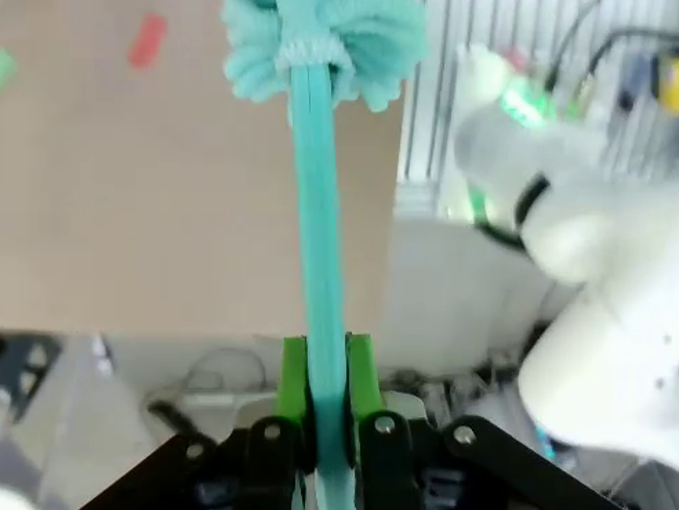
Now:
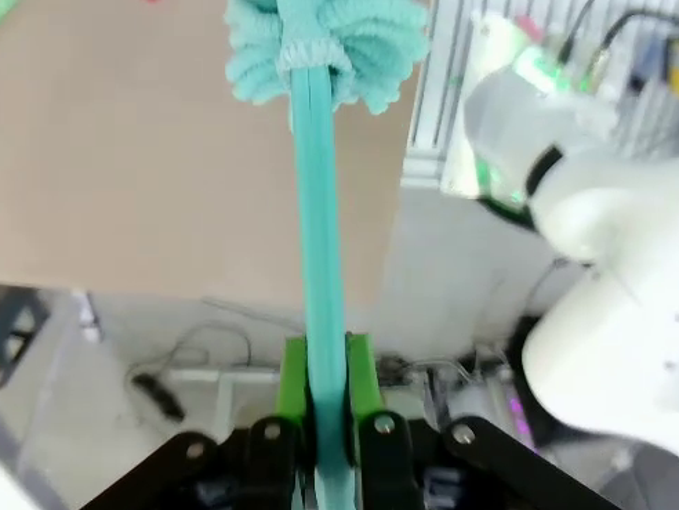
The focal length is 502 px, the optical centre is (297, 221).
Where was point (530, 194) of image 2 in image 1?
[520, 222]
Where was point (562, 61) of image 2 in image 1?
[548, 89]
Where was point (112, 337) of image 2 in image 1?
[125, 368]
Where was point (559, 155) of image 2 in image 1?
[547, 183]
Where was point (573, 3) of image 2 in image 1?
[557, 30]
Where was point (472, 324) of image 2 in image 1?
[481, 335]
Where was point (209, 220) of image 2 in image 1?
[212, 268]
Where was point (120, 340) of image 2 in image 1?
[134, 370]
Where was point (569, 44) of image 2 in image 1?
[554, 72]
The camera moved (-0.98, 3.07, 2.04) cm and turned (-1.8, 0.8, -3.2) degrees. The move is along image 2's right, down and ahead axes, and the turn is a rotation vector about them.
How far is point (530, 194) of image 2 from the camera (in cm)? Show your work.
Match in image 1: (520, 222)
Lens distortion: too large to triangulate
Depth ≈ 45.5 cm
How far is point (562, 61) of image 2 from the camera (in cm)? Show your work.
Match in image 1: (548, 89)
Lens distortion: too large to triangulate
Depth ≈ 51.7 cm
